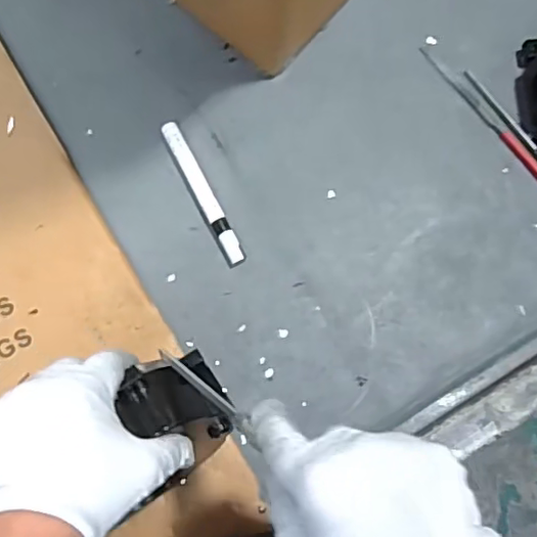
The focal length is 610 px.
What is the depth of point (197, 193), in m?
0.550
